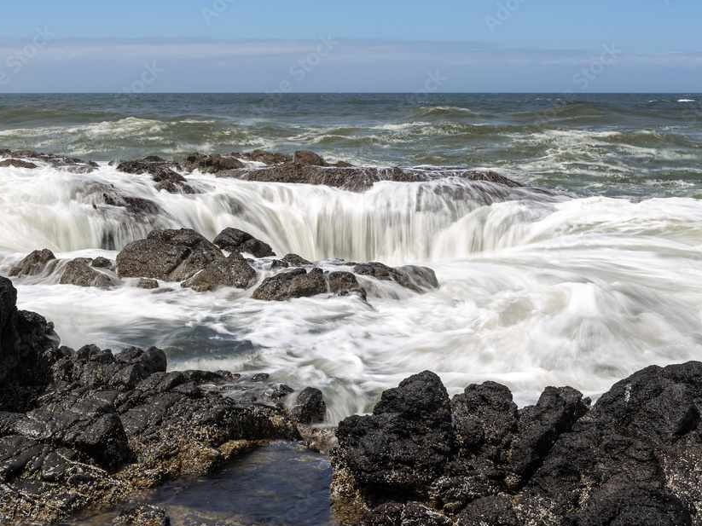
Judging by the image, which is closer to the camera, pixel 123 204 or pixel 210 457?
pixel 210 457

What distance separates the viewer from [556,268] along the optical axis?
907 centimetres

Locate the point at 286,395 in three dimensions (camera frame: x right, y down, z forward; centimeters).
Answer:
(-44, 90, 490)

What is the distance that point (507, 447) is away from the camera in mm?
3679

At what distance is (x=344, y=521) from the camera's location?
3491 mm

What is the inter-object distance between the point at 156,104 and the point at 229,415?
2380 inches

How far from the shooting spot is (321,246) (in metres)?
11.4

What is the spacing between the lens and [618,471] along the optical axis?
3.45 meters

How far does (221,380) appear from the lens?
5.10m

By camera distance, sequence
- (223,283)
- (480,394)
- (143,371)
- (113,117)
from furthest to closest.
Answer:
(113,117)
(223,283)
(143,371)
(480,394)

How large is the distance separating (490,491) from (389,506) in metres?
0.51

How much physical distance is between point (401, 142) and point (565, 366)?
2053 cm

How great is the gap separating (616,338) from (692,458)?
108 inches

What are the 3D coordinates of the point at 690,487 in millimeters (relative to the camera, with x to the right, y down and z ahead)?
(1565, 1034, 3374)

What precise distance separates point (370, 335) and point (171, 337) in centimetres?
173

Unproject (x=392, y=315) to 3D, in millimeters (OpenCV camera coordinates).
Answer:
(402, 510, 6987)

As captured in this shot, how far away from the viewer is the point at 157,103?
6325 centimetres

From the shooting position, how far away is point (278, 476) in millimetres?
3874

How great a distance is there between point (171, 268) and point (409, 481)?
5.16 metres

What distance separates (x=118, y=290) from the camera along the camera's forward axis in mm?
7542

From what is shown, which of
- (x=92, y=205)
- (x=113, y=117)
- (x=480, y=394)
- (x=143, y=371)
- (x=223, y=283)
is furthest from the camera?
(x=113, y=117)

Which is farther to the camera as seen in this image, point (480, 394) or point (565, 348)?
point (565, 348)

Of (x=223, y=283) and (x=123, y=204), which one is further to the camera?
(x=123, y=204)
